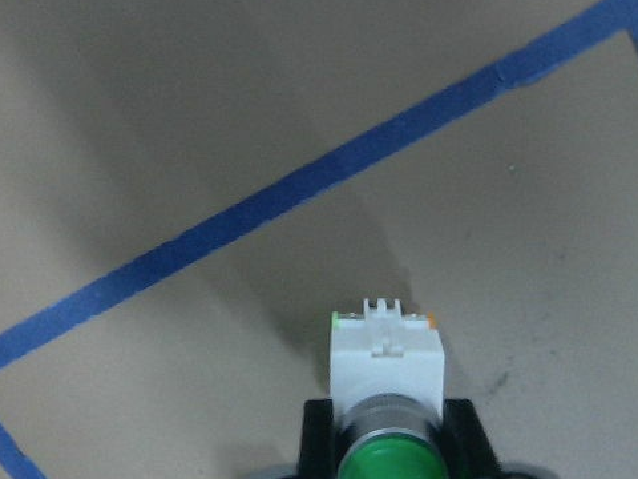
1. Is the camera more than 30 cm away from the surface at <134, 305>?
no
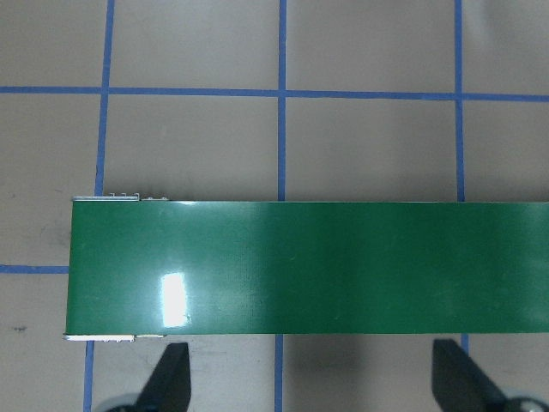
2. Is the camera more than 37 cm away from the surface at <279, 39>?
yes
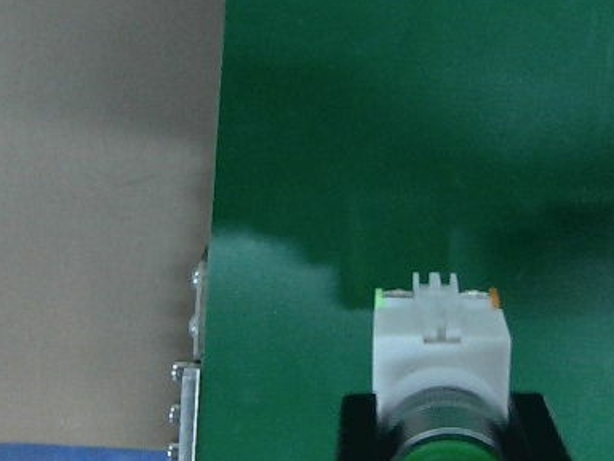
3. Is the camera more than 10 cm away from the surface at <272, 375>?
yes
